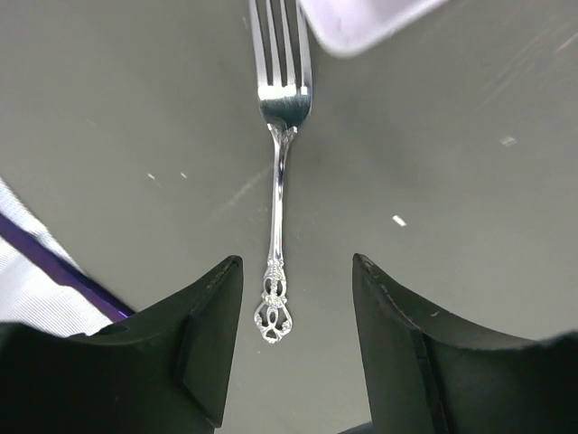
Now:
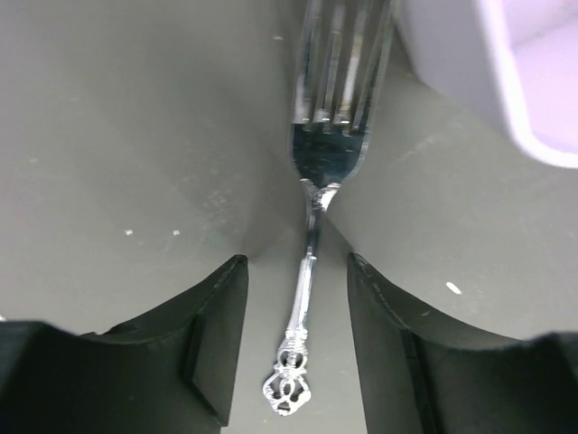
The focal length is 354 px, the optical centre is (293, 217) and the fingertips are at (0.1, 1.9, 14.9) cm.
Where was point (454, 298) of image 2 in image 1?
[401, 230]
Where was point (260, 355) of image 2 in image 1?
[250, 283]
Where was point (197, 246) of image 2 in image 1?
[198, 186]
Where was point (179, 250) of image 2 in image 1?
[186, 190]
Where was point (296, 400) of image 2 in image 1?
[280, 328]
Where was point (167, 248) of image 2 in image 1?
[177, 190]
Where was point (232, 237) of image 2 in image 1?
[223, 176]
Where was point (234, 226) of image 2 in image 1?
[224, 167]
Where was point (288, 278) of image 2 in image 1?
[266, 208]
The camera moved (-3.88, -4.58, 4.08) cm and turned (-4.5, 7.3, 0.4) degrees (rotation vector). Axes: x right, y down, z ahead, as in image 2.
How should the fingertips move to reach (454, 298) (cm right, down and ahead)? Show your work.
Match in image 1: (401, 230)
Lens distortion: small
Without the rotation = (401, 230) rotated by (4.5, -7.3, -0.4) degrees = (353, 202)
Shift in x = 353 - 454 = -101 px
Pixels from centre = 353 - 293 = 60 px
Depth = (focal length * move right - pixels from centre * move ahead) / shift = (354 * (-3.88) - 60 * 4.08) / (-101) = (-1373.52 - 244.8) / (-101) = -1618.32 / (-101) = 16.0 cm
Right of the camera = (x - centre x) * depth / focal length = (454 - 293) * 16.0 / 354 = 7.3 cm
Down from the camera = (y - centre y) * depth / focal length = (298 - 217) * 16.0 / 354 = 3.7 cm
Offset = (right, down, depth) - fingertips = (7.3, 3.7, 16.0) - (0.1, 1.9, 14.9) = (7.2, 1.8, 1.1) cm
Would closing now pinch that exact spot? no
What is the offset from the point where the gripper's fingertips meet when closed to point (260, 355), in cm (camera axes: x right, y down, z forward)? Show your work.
Match in image 1: (250, 283)
Lens distortion: small
Without the rotation = (250, 283) rotated by (4.5, -7.3, -0.4) degrees = (204, 256)
Shift in y = 256 - 355 = -99 px
Pixels from centre = 256 - 217 = 39 px
Depth = (focal length * move down - pixels from centre * move ahead) / shift = (354 * (-4.58) - 39 * 4.08) / (-99) = (-1621.32 - 159.12) / (-99) = -1780.44 / (-99) = 18.0 cm
Right of the camera = (x - centre x) * depth / focal length = (260 - 293) * 18.0 / 354 = -1.7 cm
Down from the camera = (y - centre y) * depth / focal length = (355 - 217) * 18.0 / 354 = 7.0 cm
Offset = (right, down, depth) - fingertips = (-1.7, 7.0, 18.0) - (0.1, 1.9, 14.9) = (-1.8, 5.1, 3.1) cm
Would closing now pinch that exact spot? no
